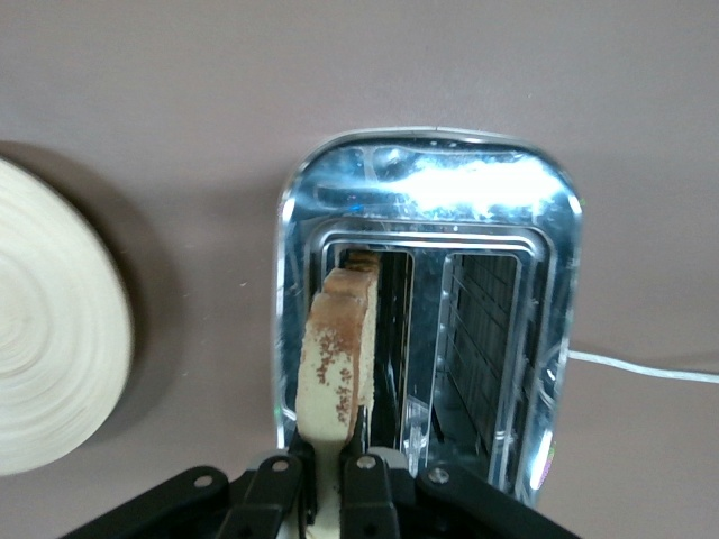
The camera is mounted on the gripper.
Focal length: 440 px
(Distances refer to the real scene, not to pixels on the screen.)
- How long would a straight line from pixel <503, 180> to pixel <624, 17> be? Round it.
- Around 0.27 meters
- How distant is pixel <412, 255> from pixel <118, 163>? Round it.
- Around 0.30 meters
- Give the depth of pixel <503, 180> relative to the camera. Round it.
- Around 0.20 meters
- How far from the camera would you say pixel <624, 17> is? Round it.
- Around 0.35 meters
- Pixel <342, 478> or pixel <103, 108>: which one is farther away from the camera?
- Pixel <103, 108>
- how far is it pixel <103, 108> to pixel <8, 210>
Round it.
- Around 0.12 meters
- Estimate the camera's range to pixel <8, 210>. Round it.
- Around 0.36 meters
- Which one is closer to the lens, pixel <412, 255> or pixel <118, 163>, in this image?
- Pixel <412, 255>
